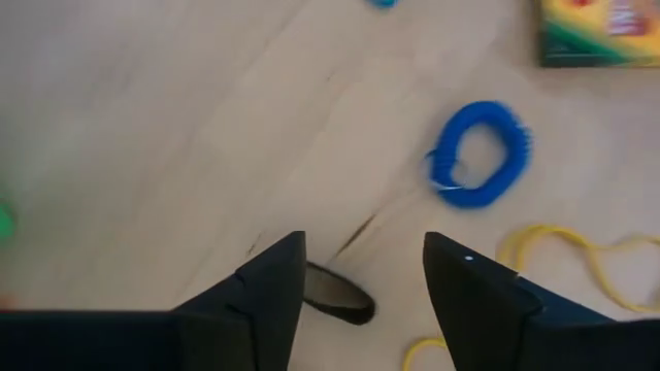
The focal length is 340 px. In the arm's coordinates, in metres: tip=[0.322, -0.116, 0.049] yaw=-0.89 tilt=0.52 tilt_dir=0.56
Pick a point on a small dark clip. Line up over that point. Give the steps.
Small dark clip: at (335, 294)
Going straight down, the gripper lands at: (346, 246)
Gap right in the picture: about -0.005 m
Gap up in the picture: about -0.023 m
Picture right, in the arm's axes = (cos(yaw), sin(yaw)) = (cos(-0.89), sin(-0.89)) = (0.629, -0.777)
Picture up, in the arm's axes = (-sin(yaw), cos(yaw)) = (0.777, 0.629)
Move = gap right * picture right + gap up * picture up = -0.005 * (0.629, -0.777) + (-0.023) * (0.777, 0.629) = (-0.021, -0.011) m
Target = tip + move = (0.322, -0.116) + (-0.021, -0.011) = (0.301, -0.127) m
Length of the move = sqrt((-0.021)^2 + (-0.011)^2) = 0.024 m
Lined up to begin with (within 0.02 m)? 0.024 >= 0.02, so no
